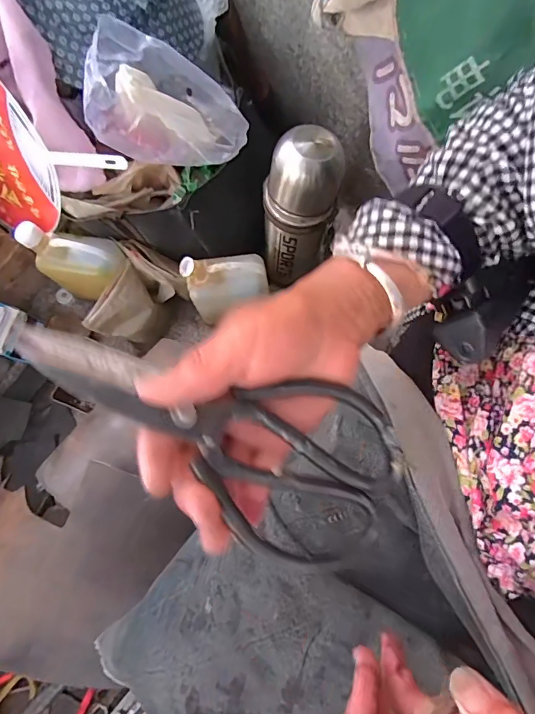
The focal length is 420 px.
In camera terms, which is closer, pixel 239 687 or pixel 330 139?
pixel 239 687

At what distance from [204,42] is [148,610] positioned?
688mm

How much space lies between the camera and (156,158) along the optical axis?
1.666ft

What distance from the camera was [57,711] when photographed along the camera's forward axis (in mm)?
571

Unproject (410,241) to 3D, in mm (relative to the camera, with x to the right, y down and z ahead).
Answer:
(76, -61, 224)

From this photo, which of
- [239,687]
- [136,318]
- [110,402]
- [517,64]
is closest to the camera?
[110,402]

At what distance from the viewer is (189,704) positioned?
25.9 centimetres

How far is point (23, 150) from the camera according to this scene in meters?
0.498

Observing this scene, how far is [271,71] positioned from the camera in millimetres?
680

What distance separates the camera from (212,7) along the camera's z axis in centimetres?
58.9

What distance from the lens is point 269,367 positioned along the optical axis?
0.209m

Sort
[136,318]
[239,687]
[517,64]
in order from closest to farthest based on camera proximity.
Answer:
[239,687]
[517,64]
[136,318]

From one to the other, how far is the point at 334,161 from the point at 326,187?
0.094 ft

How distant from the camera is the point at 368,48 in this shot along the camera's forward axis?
478 mm

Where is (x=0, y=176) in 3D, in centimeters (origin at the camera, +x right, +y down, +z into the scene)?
(-33.8, -22.8, 54.8)

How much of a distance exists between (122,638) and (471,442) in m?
0.301

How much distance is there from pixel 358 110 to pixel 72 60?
1.221ft

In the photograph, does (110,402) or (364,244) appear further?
(364,244)

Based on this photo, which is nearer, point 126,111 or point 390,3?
point 390,3

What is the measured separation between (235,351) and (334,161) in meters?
0.379

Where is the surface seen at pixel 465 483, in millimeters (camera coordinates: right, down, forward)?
(130, 83, 273)

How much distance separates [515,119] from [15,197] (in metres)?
0.578

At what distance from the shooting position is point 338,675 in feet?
0.888
